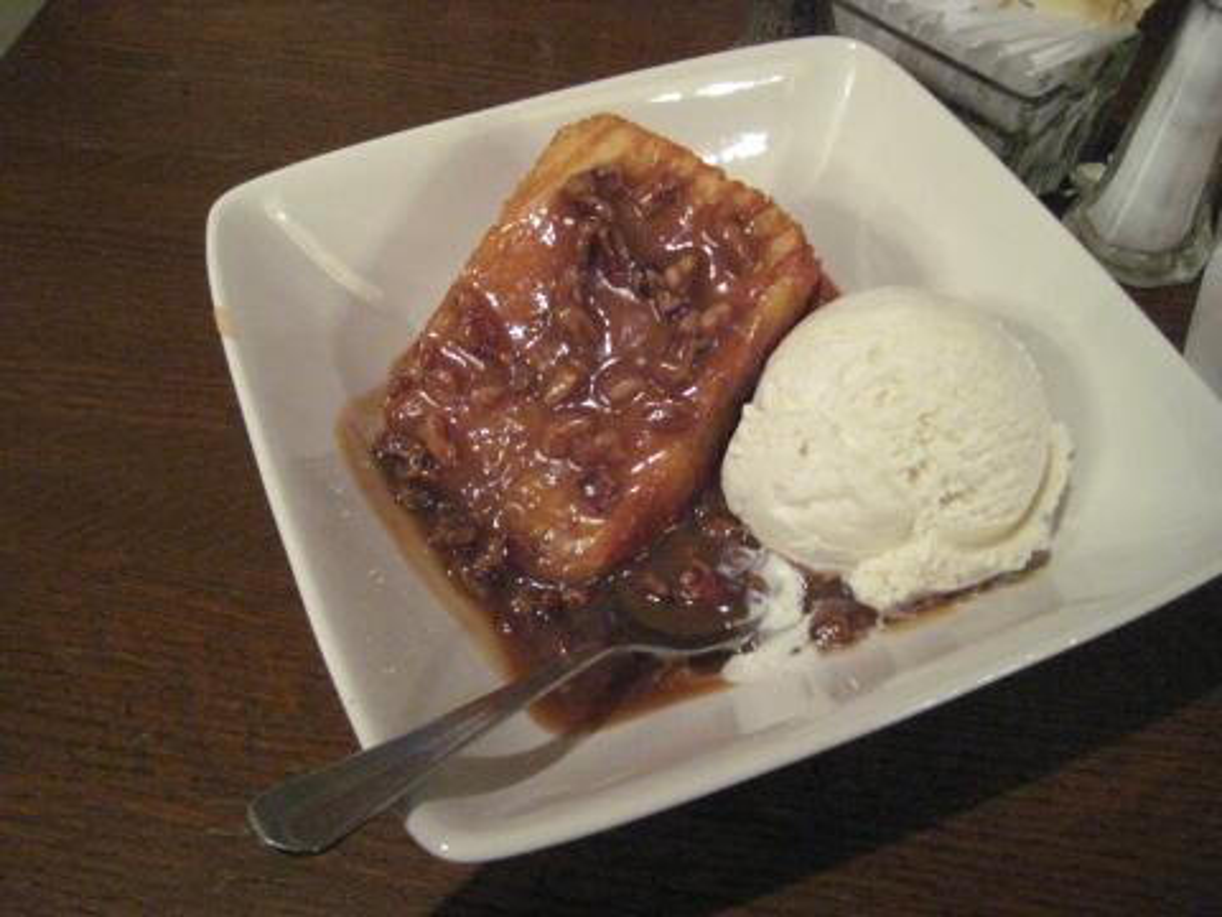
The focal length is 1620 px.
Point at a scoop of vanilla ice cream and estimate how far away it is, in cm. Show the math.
Location: (899, 449)
Edges: (737, 431), (1067, 464)
Size in the image = √((1067 − 737)² + (464 − 431)²) = 332 px
Actual size ≈ 8.6 cm
Distance = focal length × actual size ÷ size in the image = 1620 × 8.6 ÷ 332 = 42.0 cm
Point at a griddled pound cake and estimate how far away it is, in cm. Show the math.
Location: (591, 355)
Edges: (454, 548), (719, 171)
Size in the image = √((719 − 454)² + (548 − 171)²) = 461 px
Actual size ≈ 12.7 cm
Distance = focal length × actual size ÷ size in the image = 1620 × 12.7 ÷ 461 = 44.6 cm
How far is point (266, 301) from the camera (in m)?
0.454
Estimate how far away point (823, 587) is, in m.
0.435
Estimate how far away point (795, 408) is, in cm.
42.7
